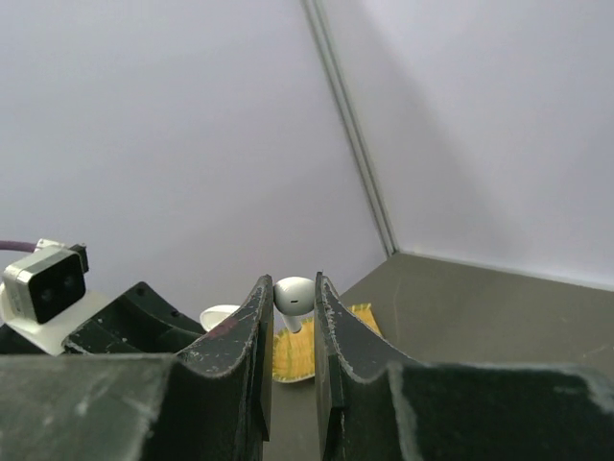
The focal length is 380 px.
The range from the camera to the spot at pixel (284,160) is thirty-two inches.
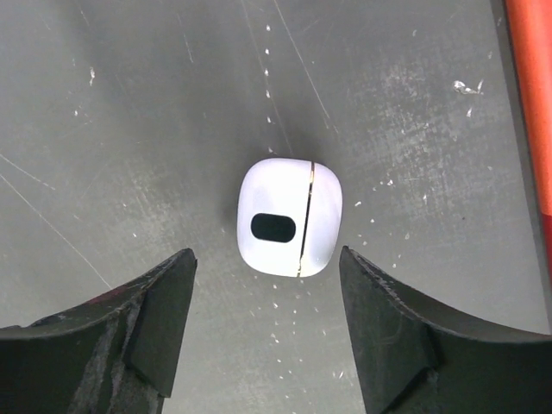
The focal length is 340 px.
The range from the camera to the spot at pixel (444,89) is six inches.
